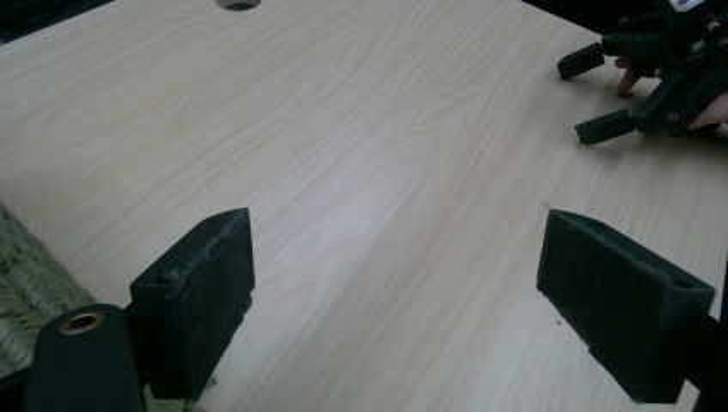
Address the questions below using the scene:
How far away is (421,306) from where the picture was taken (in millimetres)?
238

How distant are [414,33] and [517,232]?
0.253m

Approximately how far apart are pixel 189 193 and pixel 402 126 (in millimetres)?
180

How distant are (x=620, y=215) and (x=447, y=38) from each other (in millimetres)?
250

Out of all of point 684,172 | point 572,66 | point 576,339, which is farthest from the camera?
point 572,66

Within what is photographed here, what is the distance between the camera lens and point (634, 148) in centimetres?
34.4

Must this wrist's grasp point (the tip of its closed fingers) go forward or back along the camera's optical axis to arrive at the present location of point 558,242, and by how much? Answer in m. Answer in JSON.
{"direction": "back", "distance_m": 0.024}

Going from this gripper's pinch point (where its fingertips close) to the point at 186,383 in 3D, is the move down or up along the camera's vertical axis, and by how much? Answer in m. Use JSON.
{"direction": "down", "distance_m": 0.025}

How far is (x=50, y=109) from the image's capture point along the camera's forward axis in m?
0.295

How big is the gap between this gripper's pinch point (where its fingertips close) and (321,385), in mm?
137

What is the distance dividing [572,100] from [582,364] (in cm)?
26.3

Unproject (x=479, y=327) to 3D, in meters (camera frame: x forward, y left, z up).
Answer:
(0.234, -0.074, -0.077)

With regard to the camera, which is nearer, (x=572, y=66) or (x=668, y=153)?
(x=668, y=153)

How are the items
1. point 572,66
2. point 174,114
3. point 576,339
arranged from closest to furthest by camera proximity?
point 576,339 → point 174,114 → point 572,66

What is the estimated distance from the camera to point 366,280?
0.243 m

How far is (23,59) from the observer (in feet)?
1.059

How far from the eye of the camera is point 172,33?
0.364 m

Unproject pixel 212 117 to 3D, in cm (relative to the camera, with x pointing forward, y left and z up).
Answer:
(30.8, 12.5, 7.3)

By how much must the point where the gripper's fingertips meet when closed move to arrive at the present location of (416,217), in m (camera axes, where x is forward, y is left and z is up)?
(0.162, -0.029, -0.002)

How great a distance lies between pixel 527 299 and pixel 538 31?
34.4 cm

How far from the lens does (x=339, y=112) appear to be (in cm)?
32.6

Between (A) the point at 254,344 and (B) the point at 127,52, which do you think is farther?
(B) the point at 127,52

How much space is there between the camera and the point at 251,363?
0.685 ft

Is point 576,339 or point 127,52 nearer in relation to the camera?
point 576,339

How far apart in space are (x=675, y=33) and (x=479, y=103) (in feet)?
0.498

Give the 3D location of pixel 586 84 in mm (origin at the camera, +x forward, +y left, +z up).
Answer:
(391, -237, 128)

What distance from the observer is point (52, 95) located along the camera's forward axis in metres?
0.303
